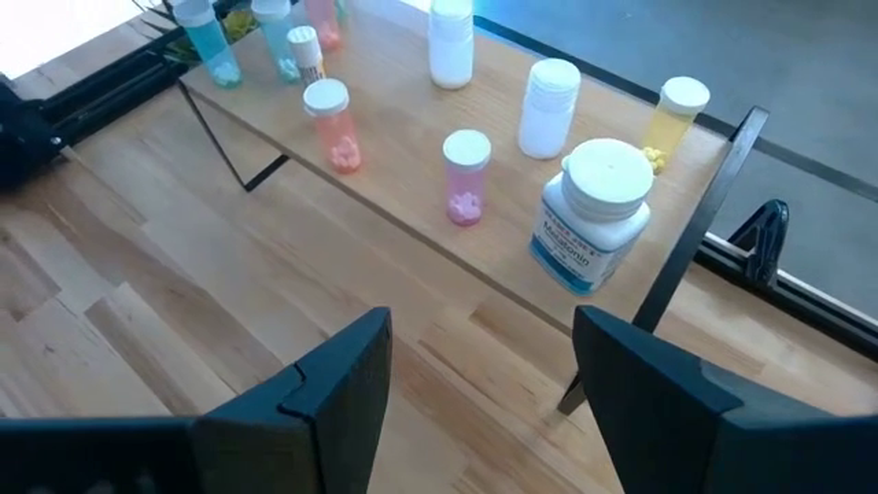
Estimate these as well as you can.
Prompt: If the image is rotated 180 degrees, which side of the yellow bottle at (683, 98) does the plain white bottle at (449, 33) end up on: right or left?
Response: right

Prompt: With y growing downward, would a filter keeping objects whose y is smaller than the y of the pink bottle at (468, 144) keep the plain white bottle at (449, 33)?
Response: yes

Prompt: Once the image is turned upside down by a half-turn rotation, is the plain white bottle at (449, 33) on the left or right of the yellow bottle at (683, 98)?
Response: right

